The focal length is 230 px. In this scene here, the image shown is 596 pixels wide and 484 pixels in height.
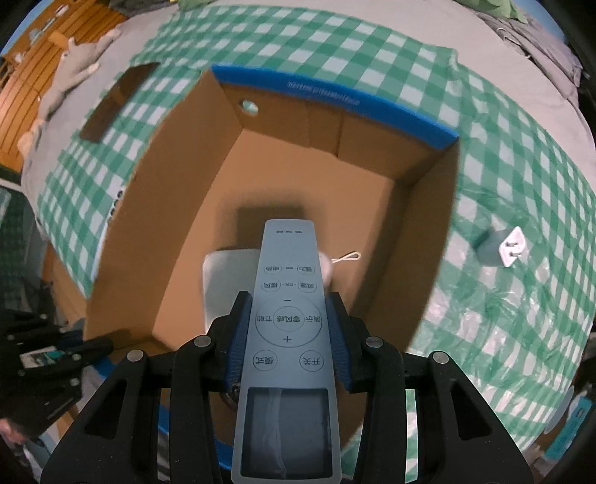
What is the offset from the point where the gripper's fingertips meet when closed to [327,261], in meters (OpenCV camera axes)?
(0.034, -0.018, 0.076)

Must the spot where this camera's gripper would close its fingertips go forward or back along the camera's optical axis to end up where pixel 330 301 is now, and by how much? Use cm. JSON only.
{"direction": "back", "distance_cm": 2.6}

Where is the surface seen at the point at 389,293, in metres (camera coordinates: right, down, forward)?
(0.086, 0.044, 0.179)

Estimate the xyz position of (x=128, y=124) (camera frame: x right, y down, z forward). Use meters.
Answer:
(-0.302, -0.222, 0.316)

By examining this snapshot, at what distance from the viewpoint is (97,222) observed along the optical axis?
285 mm

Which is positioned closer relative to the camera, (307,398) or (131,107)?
(307,398)

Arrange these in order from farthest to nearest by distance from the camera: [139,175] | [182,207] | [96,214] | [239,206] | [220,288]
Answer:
1. [96,214]
2. [239,206]
3. [182,207]
4. [220,288]
5. [139,175]

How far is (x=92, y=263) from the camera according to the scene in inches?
10.76

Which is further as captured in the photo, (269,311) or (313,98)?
(313,98)

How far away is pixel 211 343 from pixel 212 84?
221 mm

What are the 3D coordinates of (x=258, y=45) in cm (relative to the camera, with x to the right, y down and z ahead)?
(-5.2, -34.4, 29.2)

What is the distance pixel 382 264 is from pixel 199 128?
0.757 feet

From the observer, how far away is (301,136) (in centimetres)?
23.3

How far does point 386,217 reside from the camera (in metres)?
0.229

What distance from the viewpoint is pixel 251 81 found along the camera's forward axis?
0.552ft

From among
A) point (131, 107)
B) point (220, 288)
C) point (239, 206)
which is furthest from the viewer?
point (131, 107)

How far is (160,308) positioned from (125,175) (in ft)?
0.721

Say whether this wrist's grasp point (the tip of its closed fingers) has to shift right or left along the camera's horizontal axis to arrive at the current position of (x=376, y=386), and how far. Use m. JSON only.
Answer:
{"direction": "right", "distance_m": 0.024}

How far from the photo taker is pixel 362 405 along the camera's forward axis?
0.119m

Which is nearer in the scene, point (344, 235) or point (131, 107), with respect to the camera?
point (344, 235)

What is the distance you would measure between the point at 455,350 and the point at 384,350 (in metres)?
0.215

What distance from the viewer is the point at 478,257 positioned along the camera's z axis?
20.1 centimetres

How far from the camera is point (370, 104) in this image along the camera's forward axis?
14.3 cm

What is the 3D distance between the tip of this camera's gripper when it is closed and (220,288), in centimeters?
8.8

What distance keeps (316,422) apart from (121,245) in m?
0.192

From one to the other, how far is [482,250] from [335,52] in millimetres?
350

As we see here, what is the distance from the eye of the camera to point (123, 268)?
16.9 cm
